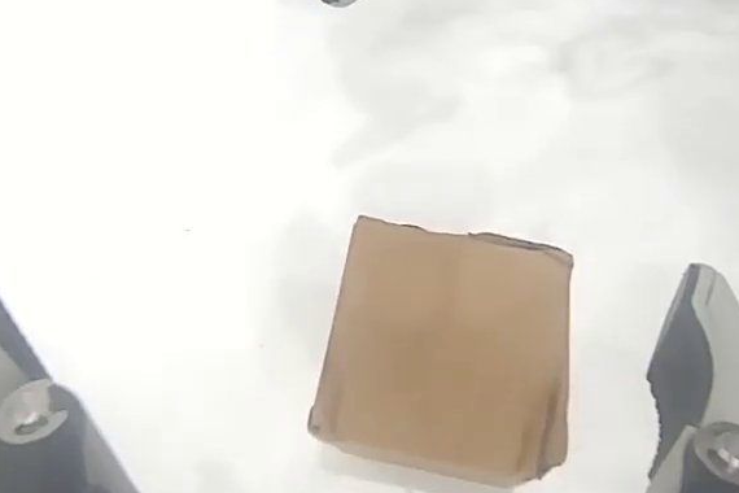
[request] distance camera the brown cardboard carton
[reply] roughly 8.3 inches
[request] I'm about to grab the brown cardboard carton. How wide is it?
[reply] roughly 3.2 inches
